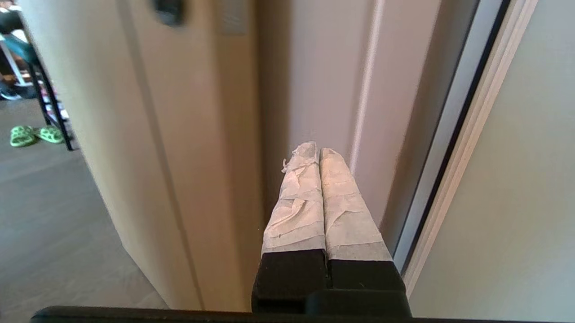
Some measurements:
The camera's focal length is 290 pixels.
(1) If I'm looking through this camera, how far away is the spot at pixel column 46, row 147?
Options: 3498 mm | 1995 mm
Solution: 1995 mm
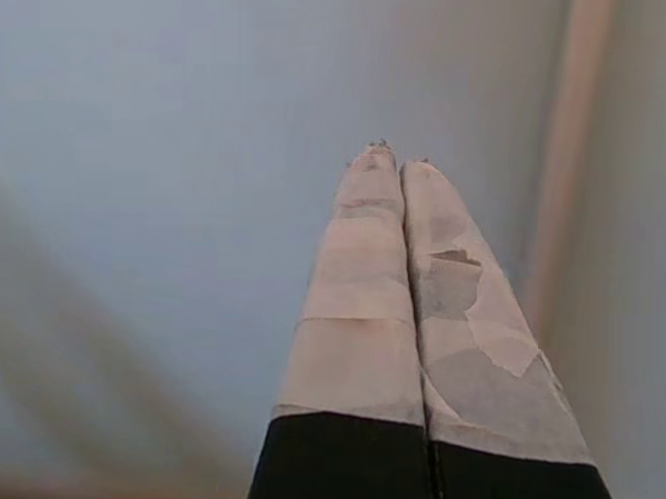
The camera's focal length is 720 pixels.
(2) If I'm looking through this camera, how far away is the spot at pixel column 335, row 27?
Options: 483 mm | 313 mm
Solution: 313 mm
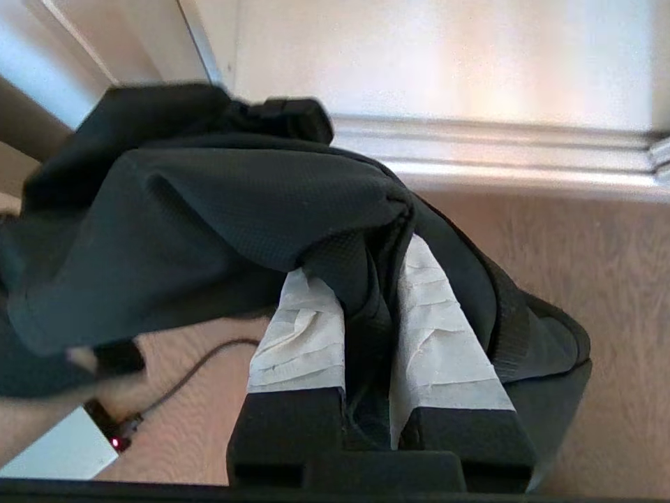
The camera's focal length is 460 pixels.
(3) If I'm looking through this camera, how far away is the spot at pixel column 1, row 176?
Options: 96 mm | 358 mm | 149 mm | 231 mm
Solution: 358 mm
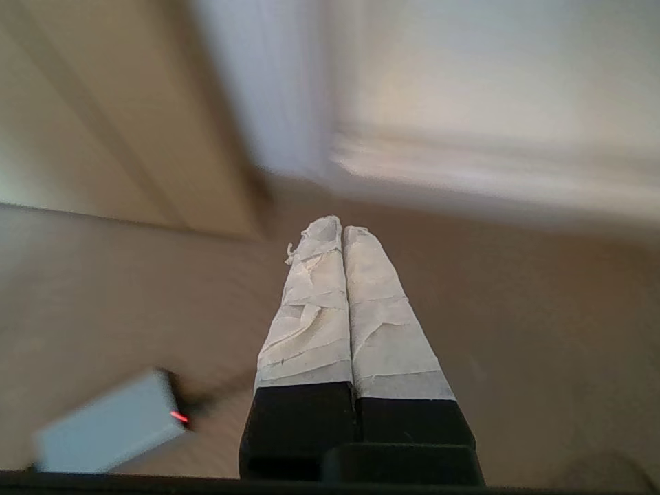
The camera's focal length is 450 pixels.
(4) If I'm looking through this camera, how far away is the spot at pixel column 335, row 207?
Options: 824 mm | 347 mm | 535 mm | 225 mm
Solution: 824 mm
